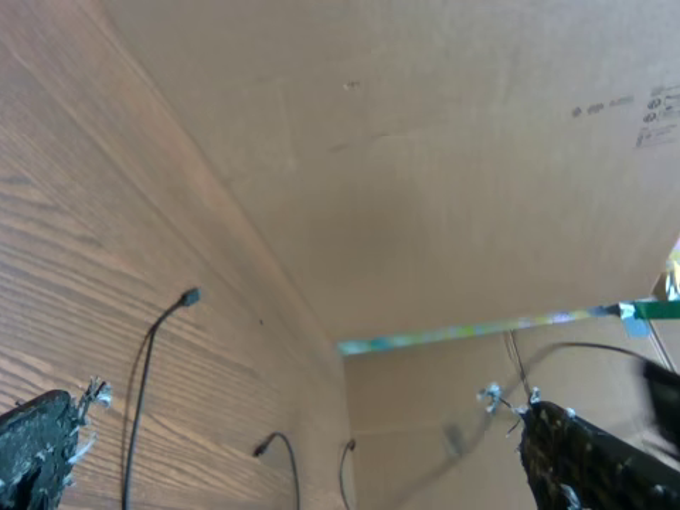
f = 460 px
Quick one: depth of point (548, 339)? No need to be exact. Spell it out. One hundred twenty centimetres.
Judging by depth only, is point (16, 476) nearer to the viewer than point (346, 123)? True or false? True.
Would you say point (435, 214) is behind point (87, 194), depth-wise, from the camera's view? True or false? True.
Which one is more distant from the lens: point (629, 354) or point (592, 227)? Point (629, 354).
